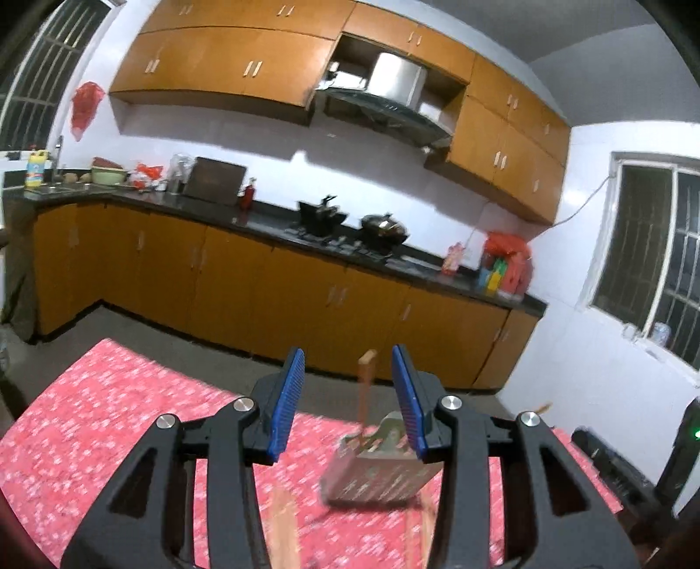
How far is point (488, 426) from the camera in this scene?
0.073 m

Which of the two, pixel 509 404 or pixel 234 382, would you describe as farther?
pixel 509 404

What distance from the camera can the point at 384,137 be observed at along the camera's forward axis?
5.689 feet

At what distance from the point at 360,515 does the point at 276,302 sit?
1.210 meters

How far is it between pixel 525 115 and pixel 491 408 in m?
2.254

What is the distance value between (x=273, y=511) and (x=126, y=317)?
1713 mm

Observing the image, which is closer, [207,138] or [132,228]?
[132,228]

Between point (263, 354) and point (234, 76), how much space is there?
1.689 m

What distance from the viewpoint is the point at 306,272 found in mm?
1360

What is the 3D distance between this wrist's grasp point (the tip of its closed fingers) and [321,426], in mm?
361

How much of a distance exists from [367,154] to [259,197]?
819 millimetres

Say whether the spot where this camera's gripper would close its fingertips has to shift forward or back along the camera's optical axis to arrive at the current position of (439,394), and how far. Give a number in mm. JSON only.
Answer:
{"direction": "back", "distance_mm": 39}

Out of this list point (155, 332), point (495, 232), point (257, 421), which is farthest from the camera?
point (495, 232)

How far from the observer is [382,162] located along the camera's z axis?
5.858 feet

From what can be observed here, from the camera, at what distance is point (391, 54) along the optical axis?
4.140 feet

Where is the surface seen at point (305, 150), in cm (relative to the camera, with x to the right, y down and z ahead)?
(-30.6, -92.7, 169.3)

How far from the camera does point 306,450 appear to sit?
0.359m

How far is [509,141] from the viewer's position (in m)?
1.474

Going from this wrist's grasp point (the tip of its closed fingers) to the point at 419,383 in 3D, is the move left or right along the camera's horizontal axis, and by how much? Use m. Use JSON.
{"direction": "right", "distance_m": 0.027}

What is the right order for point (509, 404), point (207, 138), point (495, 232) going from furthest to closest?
point (495, 232)
point (509, 404)
point (207, 138)

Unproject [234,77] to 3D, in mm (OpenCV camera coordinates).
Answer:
(-684, -1234, 1147)

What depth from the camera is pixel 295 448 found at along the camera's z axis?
355mm

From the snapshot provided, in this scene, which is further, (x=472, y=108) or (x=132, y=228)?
(x=472, y=108)

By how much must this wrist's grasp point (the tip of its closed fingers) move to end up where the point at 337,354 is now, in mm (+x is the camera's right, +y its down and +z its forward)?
(-68, 372, 1405)

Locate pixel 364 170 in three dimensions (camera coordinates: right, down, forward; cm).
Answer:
(10.5, -80.1, 178.6)

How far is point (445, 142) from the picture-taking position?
4.874ft

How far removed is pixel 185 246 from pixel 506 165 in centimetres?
208.6
